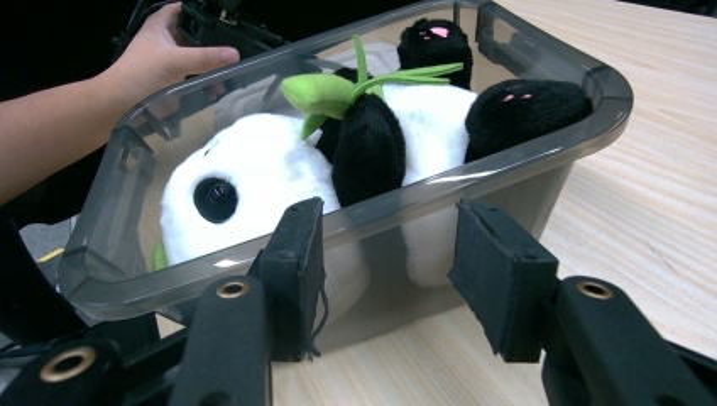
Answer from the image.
[request] delta depth the spot at (692, 22) vs the spot at (330, 202) in centimetres?
[reply] 20.5 cm
[request] What's the camera's distance to the spot at (386, 26) in centimetres?
[reply] 24.4 cm
[request] The spot at (430, 283) and the spot at (621, 141): which one is nearer to the camera?
[reply] the spot at (430, 283)
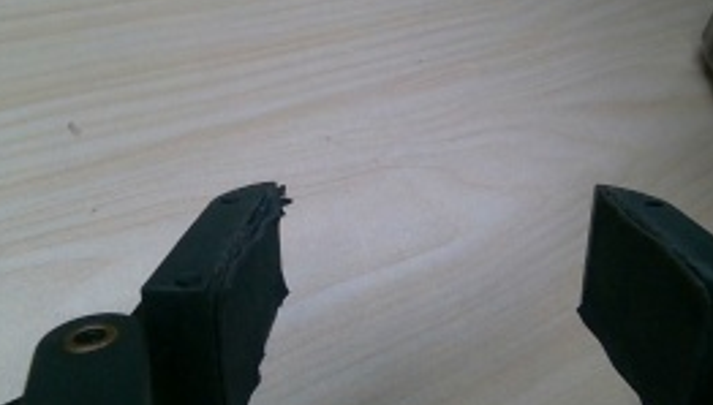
[request] delta depth the spot at (238, 120) vs the spot at (61, 368) in centimetres?
[reply] 11.0 cm
[request] What's the camera's distance to the spot at (194, 330) in centimetres?
[reply] 7.2 cm
[request] The spot at (390, 150) and the spot at (159, 254): which one is nearer to the camera?
[reply] the spot at (159, 254)
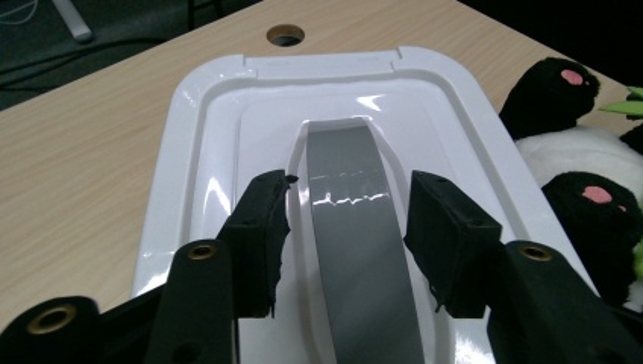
[request] delta depth the spot at (58, 72) vs the spot at (549, 78) in centimetres?
[reply] 108.2 cm
[request] What's the camera's distance to the spot at (141, 79) in centimetres?
[reply] 37.2 cm
[request] The spot at (610, 228) and the spot at (84, 288): which one is nearer to the camera?
[reply] the spot at (610, 228)
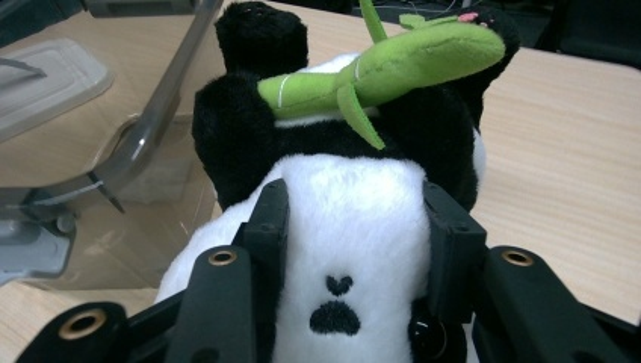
[request] delta depth the spot at (226, 35) vs the spot at (386, 174) in centimetres?
[reply] 4.8 cm
[request] What's the camera's distance to the spot at (115, 333) in centimetres?
[reply] 5.2 cm
[request] The spot at (292, 221) and the spot at (495, 312): which one is nearer to the camera?
[reply] the spot at (495, 312)
